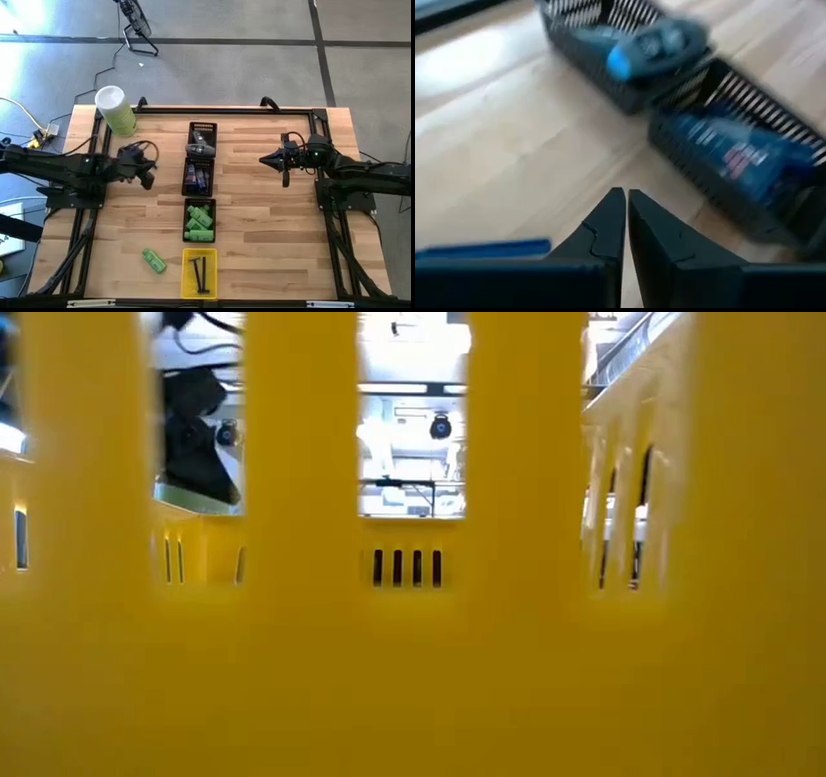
> Report the depth value at the surface at <499, 206>. (Unit: centimeters)
The surface at <499, 206> is at a depth of 22.0 cm.
> Report the depth value at the surface at <476, 197>. (Unit: centimeters)
The surface at <476, 197> is at a depth of 21.9 cm.
> Report the depth value at the surface at <791, 69>. (Unit: centimeters)
The surface at <791, 69> is at a depth of 39.2 cm.
> Report the depth value at the surface at <646, 126>. (Unit: centimeters)
The surface at <646, 126> is at a depth of 29.1 cm.
> Report the depth value at the surface at <733, 159>. (Unit: centimeters)
The surface at <733, 159> is at a depth of 23.1 cm.
> Report the depth value at the surface at <631, 283>. (Unit: centimeters)
The surface at <631, 283> is at a depth of 21.4 cm.
> Can you tell how far the surface at <434, 39> is from the camera? (Unit: centimeters)
The surface at <434, 39> sits 29.0 cm from the camera.
> Q: distance between the surface at <631, 283> and the surface at <791, 69>? (Unit: centimeters)
In the real scene, the surface at <631, 283> and the surface at <791, 69> are separated by 35.1 cm, point to point.
